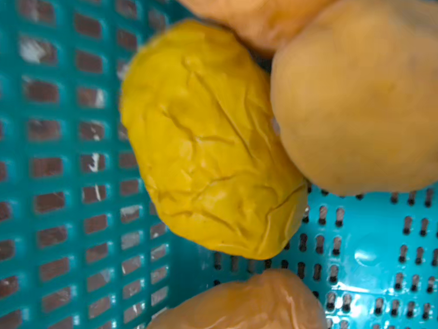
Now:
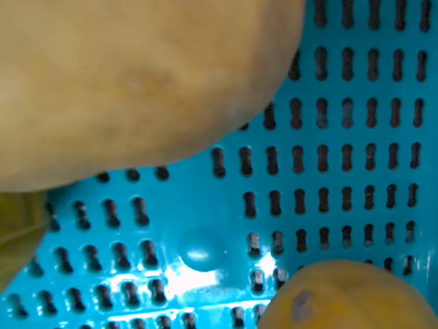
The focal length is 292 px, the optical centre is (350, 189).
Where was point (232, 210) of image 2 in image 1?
[395, 226]
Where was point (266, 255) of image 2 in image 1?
[408, 263]
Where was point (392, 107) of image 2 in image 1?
out of view
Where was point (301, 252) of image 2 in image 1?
[434, 266]
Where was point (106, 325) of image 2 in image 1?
hidden
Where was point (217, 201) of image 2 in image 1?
[388, 218]
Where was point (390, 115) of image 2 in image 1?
out of view
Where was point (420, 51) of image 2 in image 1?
out of view
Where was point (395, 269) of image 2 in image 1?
out of view
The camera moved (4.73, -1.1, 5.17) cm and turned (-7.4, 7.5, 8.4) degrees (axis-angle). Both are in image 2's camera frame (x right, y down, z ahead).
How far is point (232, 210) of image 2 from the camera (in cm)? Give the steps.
Same point in image 1: (395, 226)
Lens distortion: small
With the camera's turn undone = (395, 226) rotated by (7.4, -7.5, -8.4) degrees = (358, 184)
Parallax in x = 358 - 232 = 126 px
Pixels from centre = 358 - 350 = 8 px
Depth = (focal length × move right - pixels from centre × move ahead) / parallax = (292 × 4.73 - 8 × 5.17) / 126 = (1381.16 - 41.36) / 126 = 1339.8 / 126 = 10.6 cm
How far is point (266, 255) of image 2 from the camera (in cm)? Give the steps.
Same point in image 1: (408, 263)
Lens distortion: small, but non-square pixels can throw off triangulation
Depth ≈ 11.3 cm
